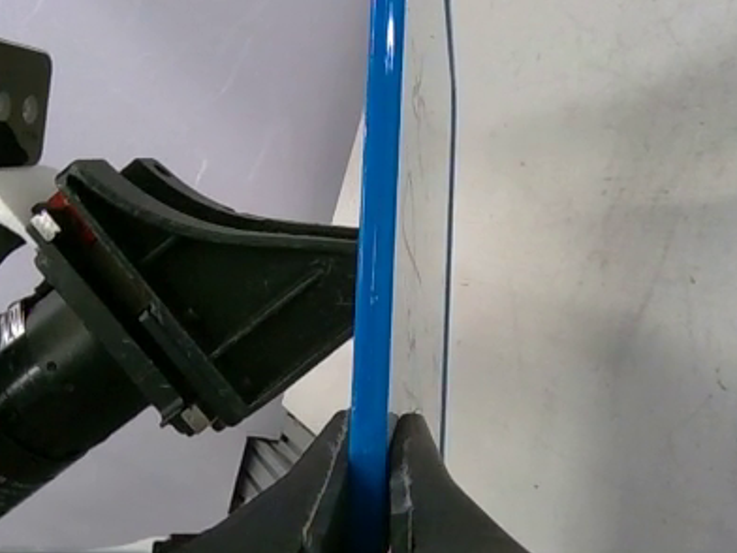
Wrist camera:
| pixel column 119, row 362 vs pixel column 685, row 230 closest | pixel column 119, row 362 |
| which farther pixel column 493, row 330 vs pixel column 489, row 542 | pixel column 493, row 330 |
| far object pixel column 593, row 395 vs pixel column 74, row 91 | pixel column 74, row 91 |
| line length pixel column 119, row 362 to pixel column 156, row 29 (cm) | 62.0 |
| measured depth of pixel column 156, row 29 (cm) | 78.9 |
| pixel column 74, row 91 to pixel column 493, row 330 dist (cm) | 51.1 |
